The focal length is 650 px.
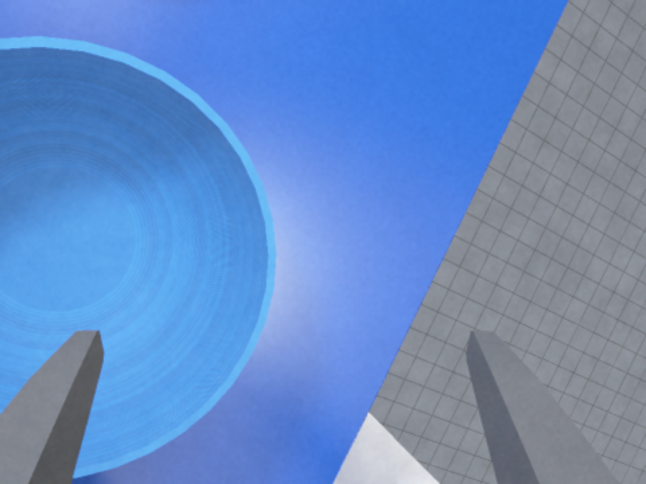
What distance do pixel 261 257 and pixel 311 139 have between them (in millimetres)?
75

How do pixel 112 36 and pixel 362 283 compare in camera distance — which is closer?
pixel 112 36

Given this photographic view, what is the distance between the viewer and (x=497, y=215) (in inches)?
44.81

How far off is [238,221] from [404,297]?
0.368ft

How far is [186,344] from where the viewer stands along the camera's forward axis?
0.26 meters

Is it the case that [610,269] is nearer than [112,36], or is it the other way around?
[112,36]

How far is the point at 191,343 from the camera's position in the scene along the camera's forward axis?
256mm

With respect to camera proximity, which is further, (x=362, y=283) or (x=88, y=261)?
(x=362, y=283)

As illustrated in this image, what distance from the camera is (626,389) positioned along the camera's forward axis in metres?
1.34

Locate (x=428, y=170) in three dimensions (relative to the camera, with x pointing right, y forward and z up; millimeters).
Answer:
(50, 314, 34)

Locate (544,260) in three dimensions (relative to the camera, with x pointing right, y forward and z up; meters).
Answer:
(0.399, 1.196, -0.033)

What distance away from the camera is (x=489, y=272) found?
1.16 m

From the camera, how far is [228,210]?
24.7 cm

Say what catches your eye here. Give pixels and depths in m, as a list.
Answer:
- bowl (55, 244): 0.253 m

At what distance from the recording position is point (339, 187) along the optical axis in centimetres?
29.8

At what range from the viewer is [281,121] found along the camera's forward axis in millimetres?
282

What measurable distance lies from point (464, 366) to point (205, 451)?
3.082 ft

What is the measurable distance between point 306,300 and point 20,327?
0.12 meters
